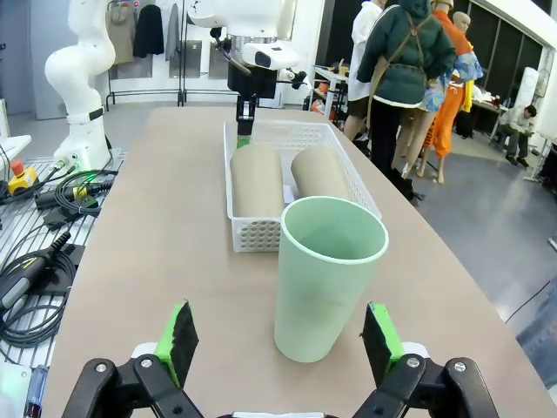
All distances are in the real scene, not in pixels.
Between the spot at pixel (392, 40) and the spot at pixel (470, 39), the distance is 11.4 feet.
Between the spot at pixel (198, 55) and the spot at pixel (360, 378), the distance is 12.5 feet.
Between the spot at pixel (411, 30) and the spot at pixel (508, 86), the distance is 14.1 feet.
The z-distance from the camera to the spot at pixel (198, 55) is 10.8 feet.
The nearer to the camera, of the spot at pixel (411, 30) and the spot at pixel (360, 378), is the spot at pixel (360, 378).
